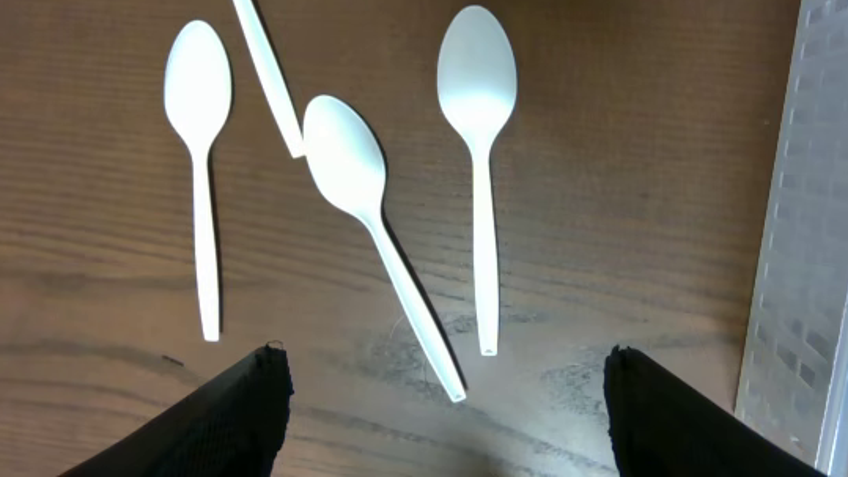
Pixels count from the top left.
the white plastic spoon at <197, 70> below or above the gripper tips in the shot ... above
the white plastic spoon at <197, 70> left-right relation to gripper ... left
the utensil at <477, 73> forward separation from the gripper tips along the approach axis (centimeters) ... 17.1
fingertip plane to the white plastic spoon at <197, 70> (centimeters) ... 19.2
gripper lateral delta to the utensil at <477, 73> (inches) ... 0.7 to the right
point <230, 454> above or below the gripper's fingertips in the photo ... below
